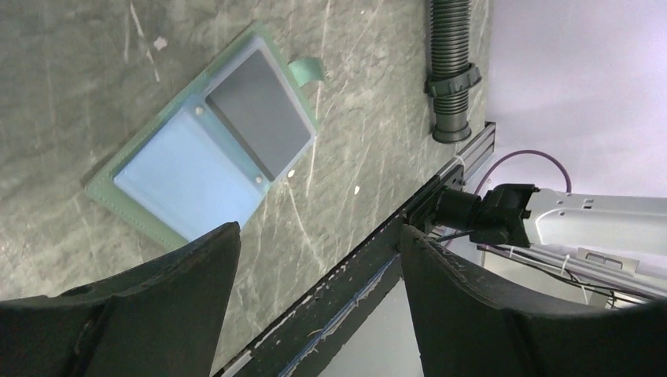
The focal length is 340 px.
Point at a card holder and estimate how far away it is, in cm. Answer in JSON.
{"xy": [208, 133], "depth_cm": 22.2}
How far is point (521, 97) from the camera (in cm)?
67.6
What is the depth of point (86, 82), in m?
0.176
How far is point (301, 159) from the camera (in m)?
0.310
